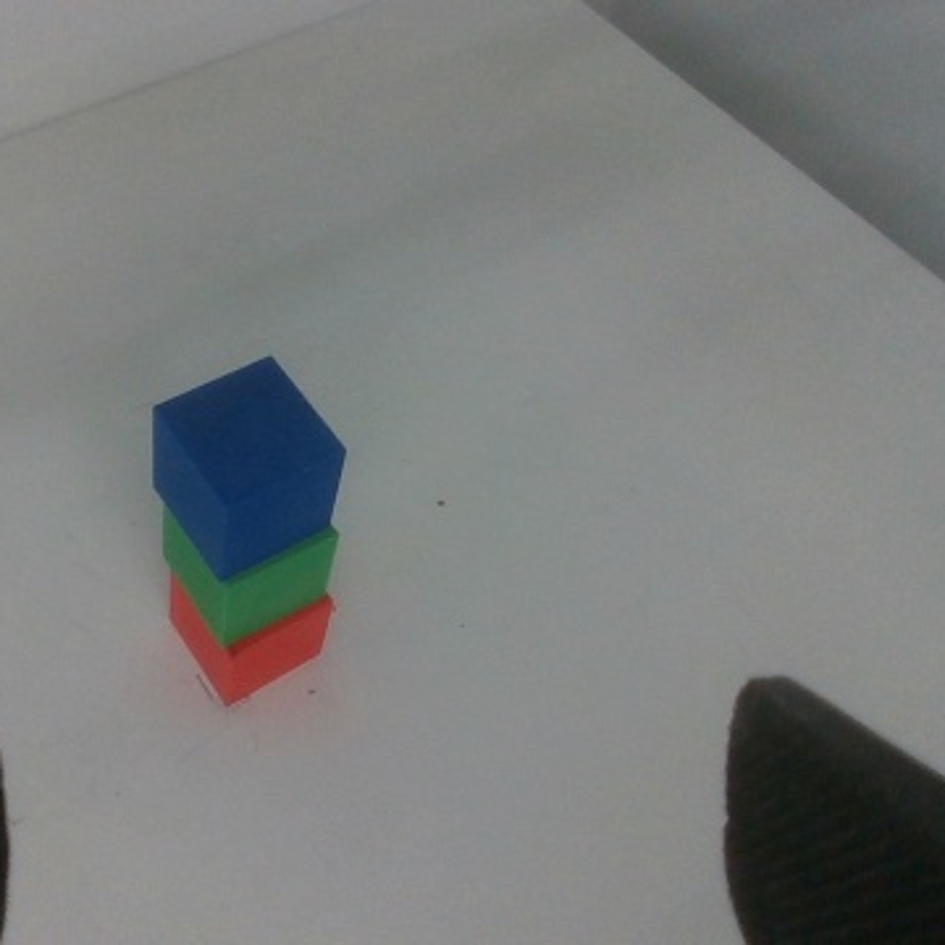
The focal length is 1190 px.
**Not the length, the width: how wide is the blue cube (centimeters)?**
6.6 cm.

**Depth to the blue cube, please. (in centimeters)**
41.5 cm.

